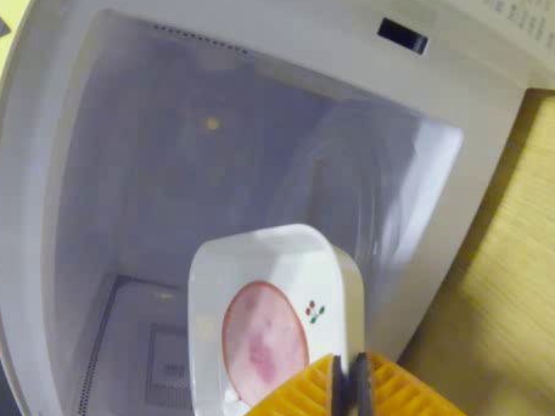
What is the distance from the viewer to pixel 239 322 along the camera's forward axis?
225 mm

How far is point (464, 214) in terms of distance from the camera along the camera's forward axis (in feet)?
0.714

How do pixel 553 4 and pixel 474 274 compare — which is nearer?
pixel 553 4

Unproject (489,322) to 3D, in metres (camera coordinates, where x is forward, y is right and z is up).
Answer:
(0.192, 0.117, -0.072)

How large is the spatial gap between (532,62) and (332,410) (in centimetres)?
20.0

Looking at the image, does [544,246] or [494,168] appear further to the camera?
[494,168]

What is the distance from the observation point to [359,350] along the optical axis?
0.474ft

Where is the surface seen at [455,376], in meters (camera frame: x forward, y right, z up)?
(0.203, 0.105, -0.114)

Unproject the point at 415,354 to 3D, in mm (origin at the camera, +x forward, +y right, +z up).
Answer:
(244, 93, -113)

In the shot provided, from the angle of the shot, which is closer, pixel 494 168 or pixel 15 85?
pixel 15 85

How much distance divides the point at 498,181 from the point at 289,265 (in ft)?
0.451

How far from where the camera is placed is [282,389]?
0.120 m

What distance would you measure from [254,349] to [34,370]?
15.4 centimetres

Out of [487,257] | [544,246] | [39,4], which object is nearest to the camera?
[39,4]

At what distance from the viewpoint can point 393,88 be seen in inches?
7.37

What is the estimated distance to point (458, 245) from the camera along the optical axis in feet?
0.737

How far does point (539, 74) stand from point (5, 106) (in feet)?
0.878

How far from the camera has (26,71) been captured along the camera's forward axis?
14.8cm

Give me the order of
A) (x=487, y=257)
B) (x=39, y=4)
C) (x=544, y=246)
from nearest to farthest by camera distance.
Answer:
1. (x=39, y=4)
2. (x=544, y=246)
3. (x=487, y=257)

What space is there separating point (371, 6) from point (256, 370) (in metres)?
0.223

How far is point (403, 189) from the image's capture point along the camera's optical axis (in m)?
0.234

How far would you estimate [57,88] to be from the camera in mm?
158

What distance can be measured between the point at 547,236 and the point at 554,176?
3.7cm
